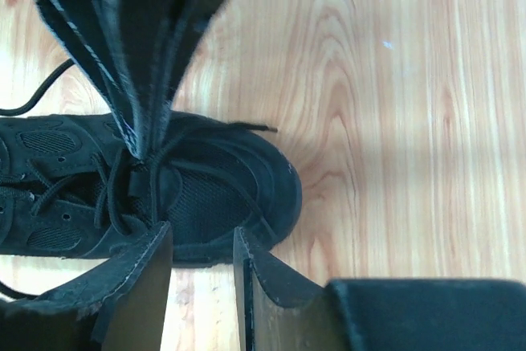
distance gripper fingertips→the shoe near 26,186?
A) 91 millimeters
B) 191 millimeters
C) 398 millimeters
A)
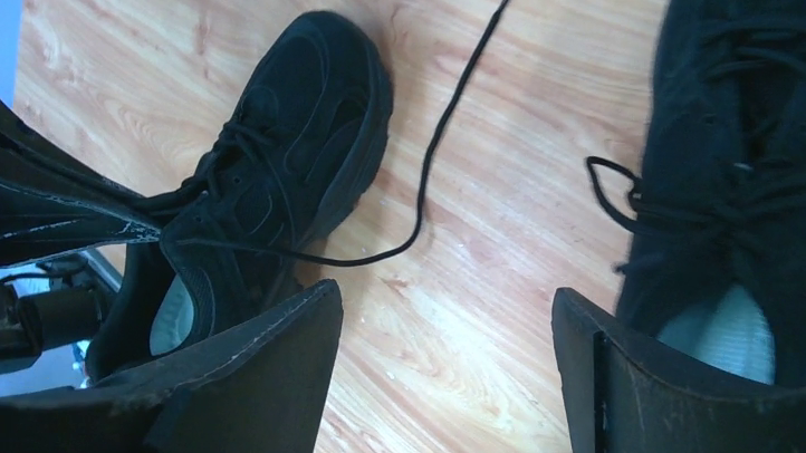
distance gripper fingertips→the shoe near 783,158?
A) 65 millimeters
B) 215 millimeters
C) 118 millimeters
C)
